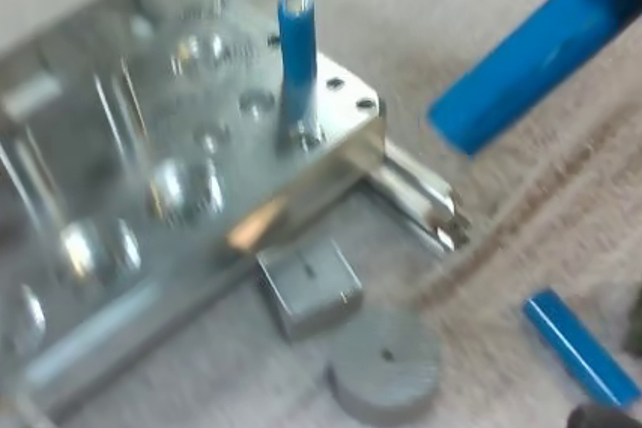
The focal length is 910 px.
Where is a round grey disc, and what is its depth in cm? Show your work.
Location: (384, 355)
Endpoints: (383, 308), (383, 425)
Size in pixels = 425 - 308 = 117 px
Physical size ~ 5.2 cm
Distance from the camera = focal length * physical size / size in pixels = 910 * 5.2 / 117 = 40.4 cm
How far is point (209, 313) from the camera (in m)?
0.461
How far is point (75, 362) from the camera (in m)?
0.400
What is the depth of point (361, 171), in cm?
47.8
